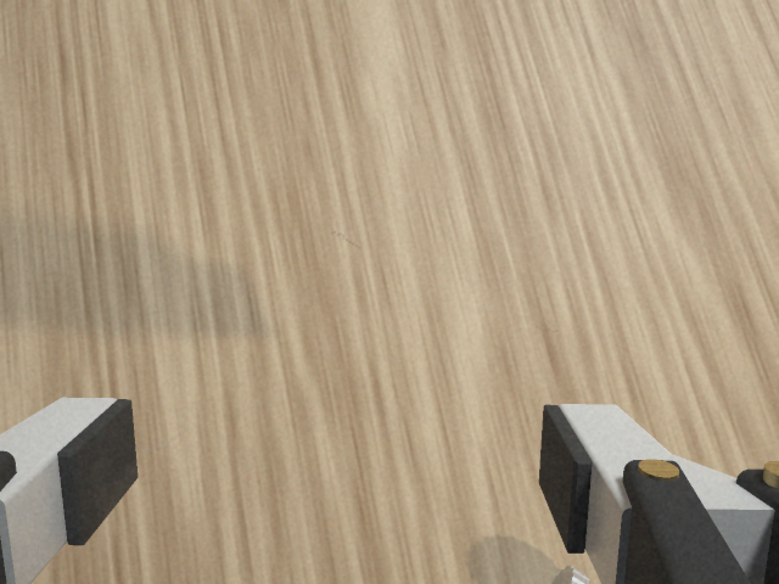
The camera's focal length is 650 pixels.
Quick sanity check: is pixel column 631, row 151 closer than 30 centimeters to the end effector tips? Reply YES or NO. YES
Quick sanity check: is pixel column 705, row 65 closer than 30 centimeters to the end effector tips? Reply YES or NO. YES
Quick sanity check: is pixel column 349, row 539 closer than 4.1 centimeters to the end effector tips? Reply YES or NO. NO
